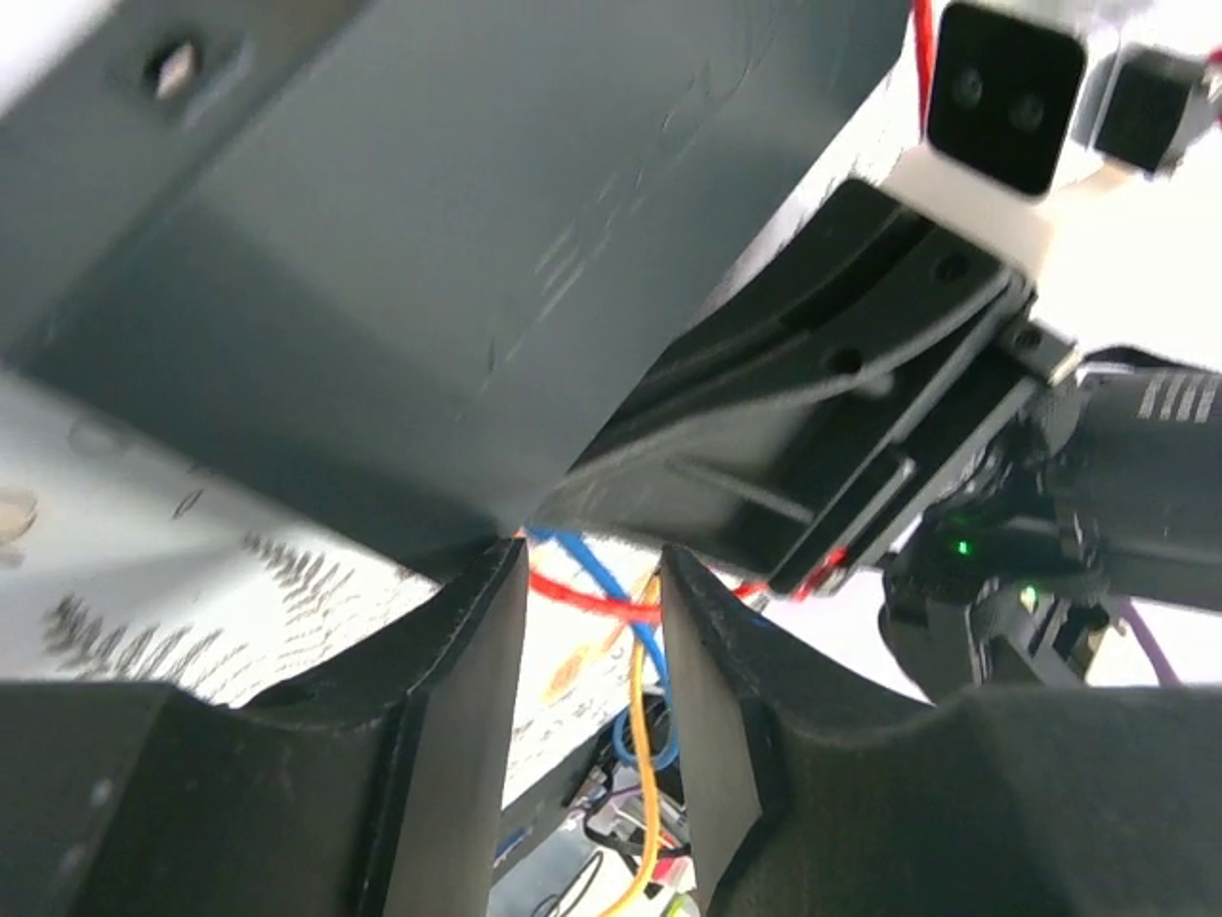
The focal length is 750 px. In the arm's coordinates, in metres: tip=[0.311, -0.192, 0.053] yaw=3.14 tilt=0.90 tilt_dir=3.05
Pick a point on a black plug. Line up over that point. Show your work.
Black plug: at (1165, 106)
Going straight down, the gripper lands at: (535, 518)
Gap right in the picture ≈ 0.142 m
Gap up in the picture ≈ 0.048 m
Picture right, in the arm's axes = (cos(yaw), sin(yaw)) = (cos(3.14), sin(3.14)) = (-1.000, 0.002)
Picture up, in the arm's axes = (-sin(yaw), cos(yaw)) = (-0.002, -1.000)
Move = gap right * picture right + gap up * picture up = 0.142 * (-1.000, 0.002) + 0.048 * (-0.002, -1.000) = (-0.142, -0.048) m
Target = tip + move = (0.311, -0.192) + (-0.142, -0.048) = (0.169, -0.240) m
Distance to move = sqrt((-0.142)^2 + (-0.048)^2) = 0.150 m
Lined up before moving (within 0.02 m)? 0.150 >= 0.02, so no
